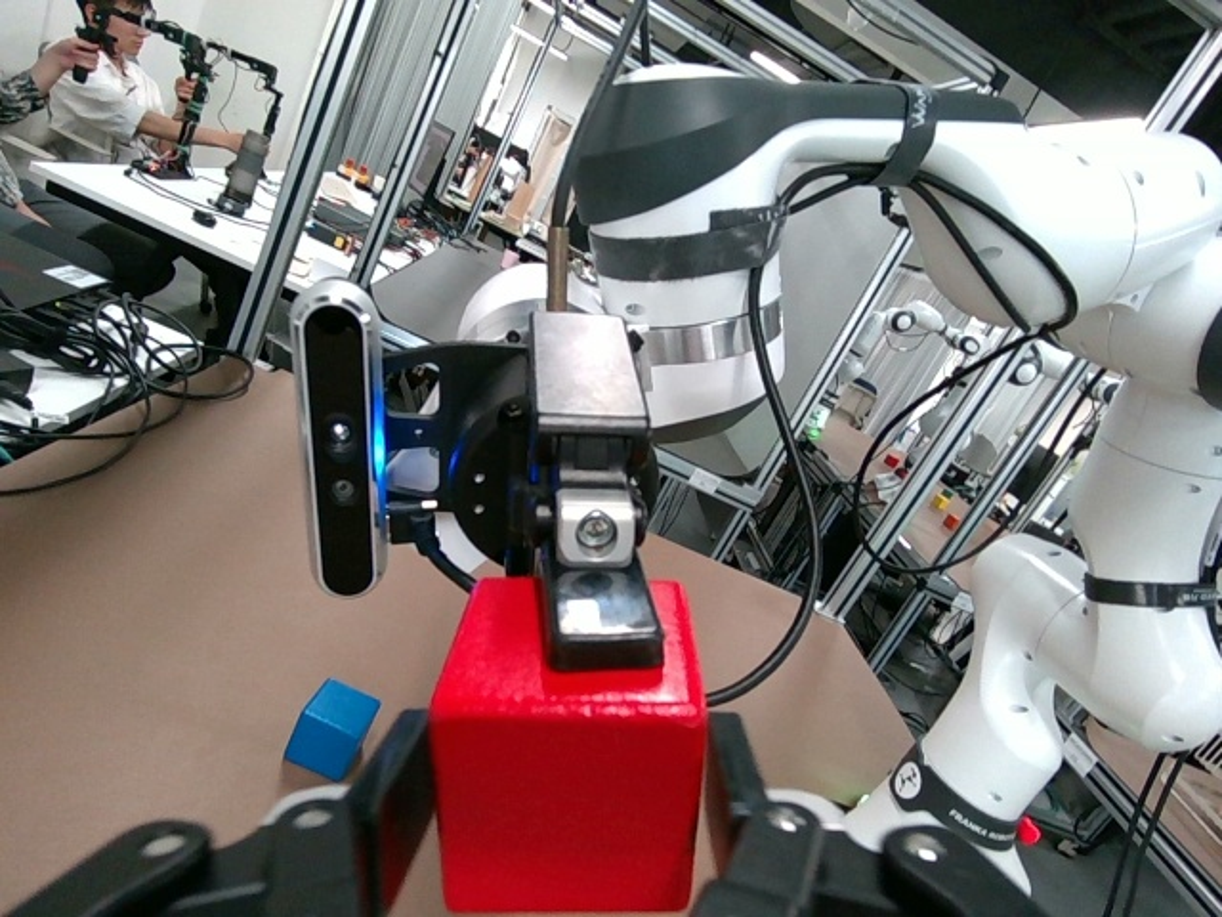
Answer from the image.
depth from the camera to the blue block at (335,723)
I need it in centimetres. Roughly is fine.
Looks like 58 cm.
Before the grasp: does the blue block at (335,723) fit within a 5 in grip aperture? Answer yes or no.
yes
